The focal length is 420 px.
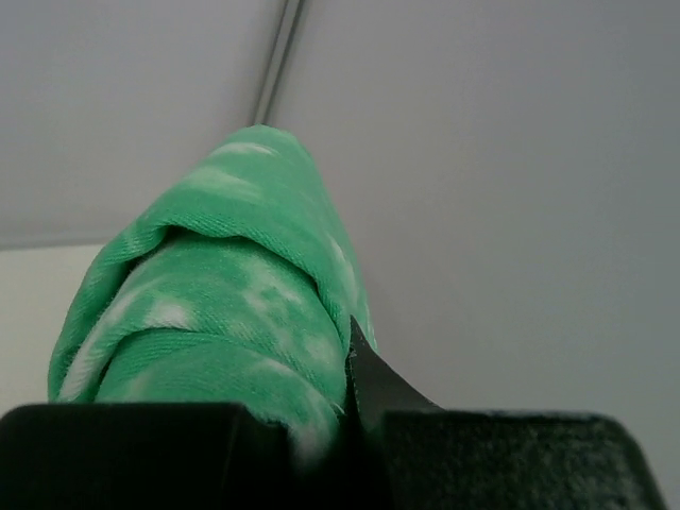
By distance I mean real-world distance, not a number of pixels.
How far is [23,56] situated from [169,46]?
16.8 cm

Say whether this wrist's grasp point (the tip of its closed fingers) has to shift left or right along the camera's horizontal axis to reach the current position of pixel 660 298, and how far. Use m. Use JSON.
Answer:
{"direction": "right", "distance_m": 0.217}

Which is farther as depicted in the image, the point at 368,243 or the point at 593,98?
the point at 368,243

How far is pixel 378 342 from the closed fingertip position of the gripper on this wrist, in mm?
391

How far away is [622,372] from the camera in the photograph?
11.75 inches

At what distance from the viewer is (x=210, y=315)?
0.071 metres

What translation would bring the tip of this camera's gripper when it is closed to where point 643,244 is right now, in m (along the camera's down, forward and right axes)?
(-0.029, 0.130, 0.209)

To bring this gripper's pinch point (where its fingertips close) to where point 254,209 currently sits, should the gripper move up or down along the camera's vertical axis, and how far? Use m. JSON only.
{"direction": "up", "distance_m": 0.030}

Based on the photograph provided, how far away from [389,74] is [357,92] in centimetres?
5.7

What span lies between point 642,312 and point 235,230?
1.007 ft

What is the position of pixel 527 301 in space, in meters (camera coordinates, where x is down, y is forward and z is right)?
(0.037, 0.355, 0.161)

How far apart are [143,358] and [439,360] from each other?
0.412 m

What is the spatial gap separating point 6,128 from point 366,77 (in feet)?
1.548

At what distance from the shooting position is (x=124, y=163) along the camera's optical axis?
2.154 ft

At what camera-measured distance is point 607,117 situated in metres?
0.290

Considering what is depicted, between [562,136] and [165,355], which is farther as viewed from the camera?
[562,136]

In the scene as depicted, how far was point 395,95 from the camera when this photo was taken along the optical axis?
45.4 centimetres

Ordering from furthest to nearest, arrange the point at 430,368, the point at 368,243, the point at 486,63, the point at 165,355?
the point at 368,243 > the point at 430,368 > the point at 486,63 > the point at 165,355

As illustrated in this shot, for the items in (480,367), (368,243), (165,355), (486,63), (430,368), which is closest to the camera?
(165,355)

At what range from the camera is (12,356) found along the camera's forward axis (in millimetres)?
545

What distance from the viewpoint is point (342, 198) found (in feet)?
1.812

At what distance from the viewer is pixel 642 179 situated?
27.5 centimetres

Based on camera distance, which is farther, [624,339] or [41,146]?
[41,146]

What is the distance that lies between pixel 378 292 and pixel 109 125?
0.458m

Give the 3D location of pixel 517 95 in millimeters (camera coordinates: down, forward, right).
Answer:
(-135, 341, 147)

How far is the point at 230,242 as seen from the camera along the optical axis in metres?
0.086

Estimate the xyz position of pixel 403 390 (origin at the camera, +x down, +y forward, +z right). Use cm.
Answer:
(2.5, 8.0, 1.2)
